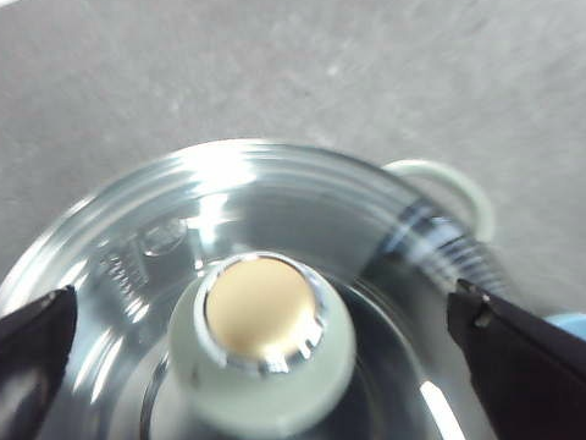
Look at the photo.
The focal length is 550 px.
- Exceeds 6 inches in width: the knob? Write 1 for yes and 0 for no.
- 0
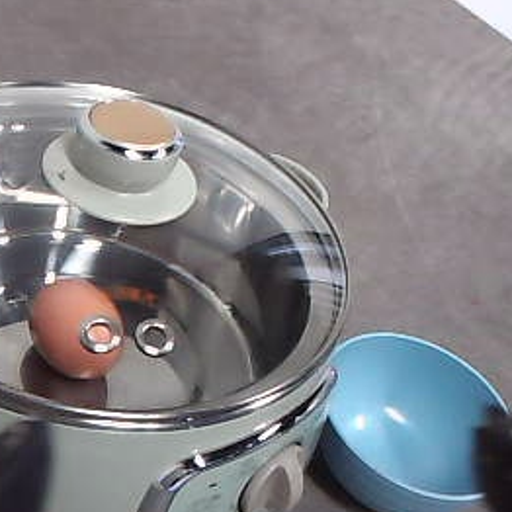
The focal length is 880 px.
- Exceeds 1.4 inches in width: the brown egg? Write 1 for yes and 0 for no.
- 1
